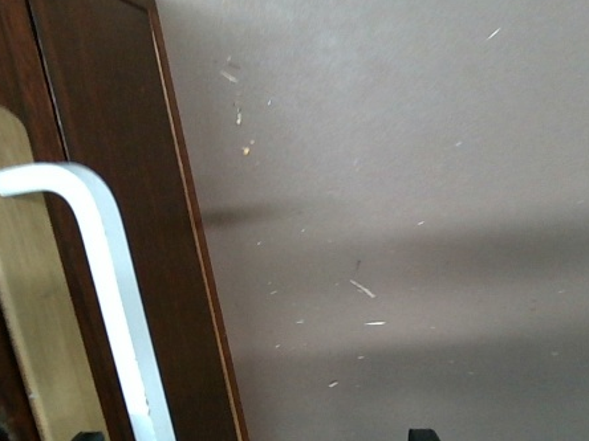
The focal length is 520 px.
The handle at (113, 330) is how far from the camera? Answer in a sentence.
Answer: Looking through the camera, the handle at (113, 330) is about 0.155 m away.
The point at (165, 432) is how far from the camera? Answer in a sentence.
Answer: Looking through the camera, the point at (165, 432) is about 0.162 m away.
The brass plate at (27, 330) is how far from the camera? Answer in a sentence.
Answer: Looking through the camera, the brass plate at (27, 330) is about 0.155 m away.
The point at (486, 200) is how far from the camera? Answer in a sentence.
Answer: Looking through the camera, the point at (486, 200) is about 0.275 m away.
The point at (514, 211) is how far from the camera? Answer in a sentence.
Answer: Looking through the camera, the point at (514, 211) is about 0.273 m away.
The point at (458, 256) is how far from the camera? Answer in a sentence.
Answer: Looking through the camera, the point at (458, 256) is about 0.282 m away.
